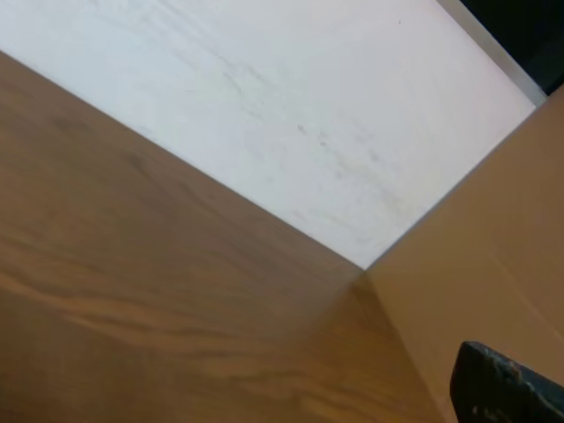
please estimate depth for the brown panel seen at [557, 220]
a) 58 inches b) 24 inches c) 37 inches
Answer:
b) 24 inches
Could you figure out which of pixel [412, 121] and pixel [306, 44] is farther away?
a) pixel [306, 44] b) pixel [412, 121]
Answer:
b) pixel [412, 121]
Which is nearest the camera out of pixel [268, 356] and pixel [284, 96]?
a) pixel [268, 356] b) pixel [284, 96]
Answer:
a) pixel [268, 356]
